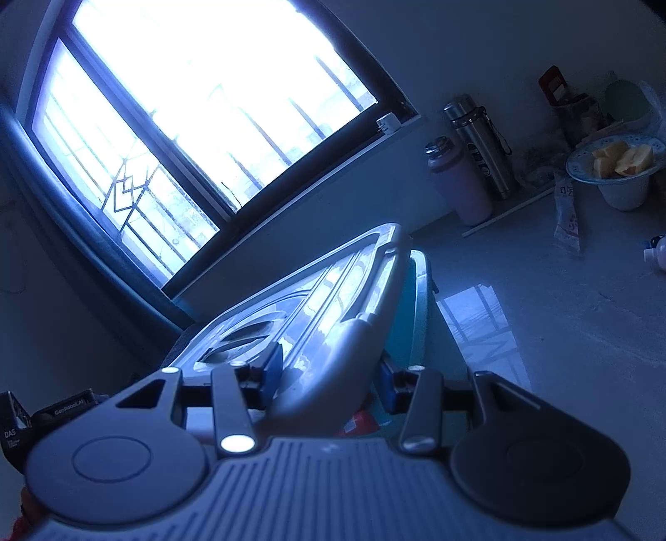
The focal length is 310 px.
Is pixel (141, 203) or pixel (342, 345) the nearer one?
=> Pixel (342, 345).
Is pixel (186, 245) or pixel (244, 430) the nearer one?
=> Pixel (244, 430).
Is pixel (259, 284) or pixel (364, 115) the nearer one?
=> Pixel (364, 115).
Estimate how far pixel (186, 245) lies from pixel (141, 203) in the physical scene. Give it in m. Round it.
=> Around 0.30 m.
